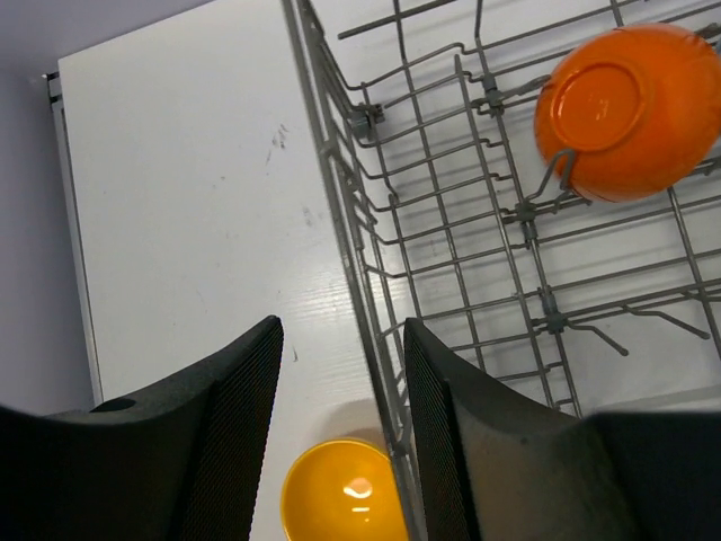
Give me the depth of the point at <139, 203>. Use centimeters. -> 46.6cm
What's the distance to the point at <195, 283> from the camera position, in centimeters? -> 44.6cm
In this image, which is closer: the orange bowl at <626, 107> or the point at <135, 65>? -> the orange bowl at <626, 107>
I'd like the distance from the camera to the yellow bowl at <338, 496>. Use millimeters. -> 384mm
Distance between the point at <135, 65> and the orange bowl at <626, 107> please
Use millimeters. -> 477mm
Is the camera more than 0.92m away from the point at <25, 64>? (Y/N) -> N
